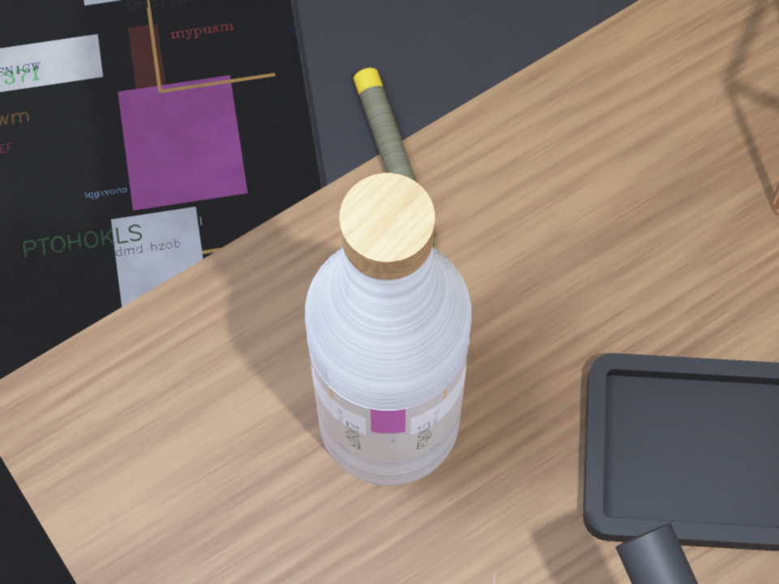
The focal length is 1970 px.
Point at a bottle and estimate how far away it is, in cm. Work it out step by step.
Location: (388, 337)
Opposite edges: (307, 329), (470, 329)
Apparent size = 470 − 307 = 163 px
Real size ≈ 5.8 cm
Depth = focal length × real size / apparent size = 1970 × 5.8 / 163 = 70.1 cm
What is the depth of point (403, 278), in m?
0.634
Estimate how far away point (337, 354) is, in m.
0.691
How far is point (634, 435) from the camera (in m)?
0.831
